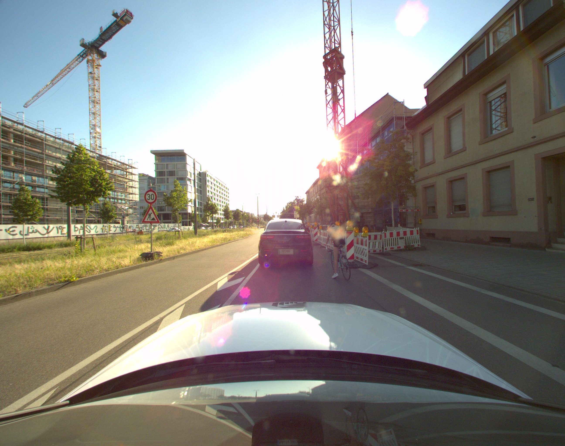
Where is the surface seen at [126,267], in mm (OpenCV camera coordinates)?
(-5250, 1499, 6937)

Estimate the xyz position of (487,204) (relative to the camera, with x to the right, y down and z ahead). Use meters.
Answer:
(9.86, -0.83, 10.37)

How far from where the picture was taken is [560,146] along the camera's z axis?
760cm

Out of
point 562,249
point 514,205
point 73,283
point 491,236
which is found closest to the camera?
point 73,283

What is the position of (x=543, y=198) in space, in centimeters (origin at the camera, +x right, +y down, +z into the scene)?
(997, -88, 822)

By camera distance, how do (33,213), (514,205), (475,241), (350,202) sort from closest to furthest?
(514,205) < (475,241) < (350,202) < (33,213)

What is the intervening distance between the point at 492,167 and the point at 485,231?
3048mm

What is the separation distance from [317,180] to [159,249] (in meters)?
45.1

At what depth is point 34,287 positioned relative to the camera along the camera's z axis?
4.93 m

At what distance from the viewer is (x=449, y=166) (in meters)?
12.6

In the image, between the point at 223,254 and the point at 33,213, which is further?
the point at 33,213

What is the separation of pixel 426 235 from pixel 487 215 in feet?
15.0

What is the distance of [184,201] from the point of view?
69.2 ft

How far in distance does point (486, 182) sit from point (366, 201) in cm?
685

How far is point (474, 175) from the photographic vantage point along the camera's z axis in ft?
36.0

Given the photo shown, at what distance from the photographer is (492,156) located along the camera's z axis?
32.7ft

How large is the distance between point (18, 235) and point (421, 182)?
171ft

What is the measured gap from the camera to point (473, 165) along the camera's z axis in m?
11.0

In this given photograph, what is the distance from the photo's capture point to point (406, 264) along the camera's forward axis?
770 centimetres

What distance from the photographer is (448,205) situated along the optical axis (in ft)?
41.8

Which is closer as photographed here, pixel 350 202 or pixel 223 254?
pixel 223 254

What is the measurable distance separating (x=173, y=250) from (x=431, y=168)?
652 inches

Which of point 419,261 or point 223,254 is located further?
point 223,254
